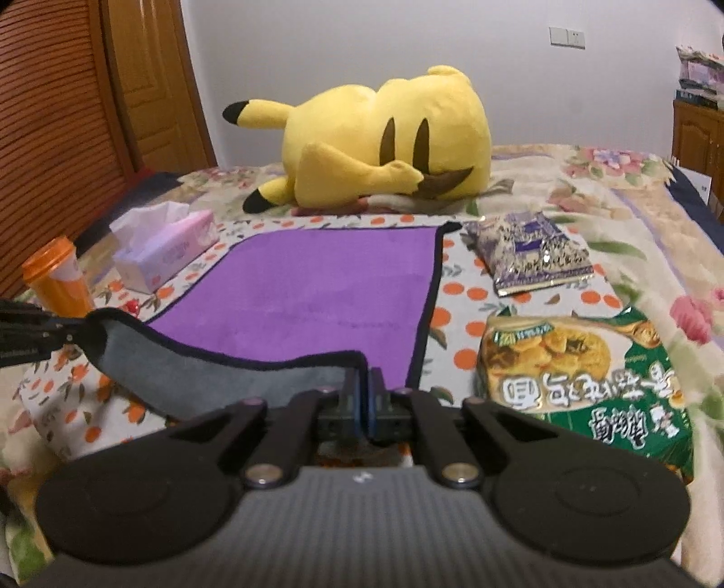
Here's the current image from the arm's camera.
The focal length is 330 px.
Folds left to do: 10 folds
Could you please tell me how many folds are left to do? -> 10 folds
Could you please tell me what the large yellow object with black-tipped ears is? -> It is a Pikachu plush toy lying on its side.
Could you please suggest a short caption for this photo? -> A robot gripper faces a bed with a folded cloth, snack packs and a big plush toy on it.
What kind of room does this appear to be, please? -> It appears to be a bedroom with plain pale walls.
Is the camera more than 20 inches away from the green noodle pack at x=583, y=370? Yes or no? -> No.
Say the depth of the spot at x=559, y=190. Tell me briefly. -> 21.0 inches.
What's the z-distance of the spot at x=218, y=316 from the camera? Tell me briefly. -> Roughly 12.7 inches.
At what distance from the camera does the purple snack bag at x=530, y=253 appear? Answer in a sentence. -> The camera is 12.0 inches from the purple snack bag at x=530, y=253.
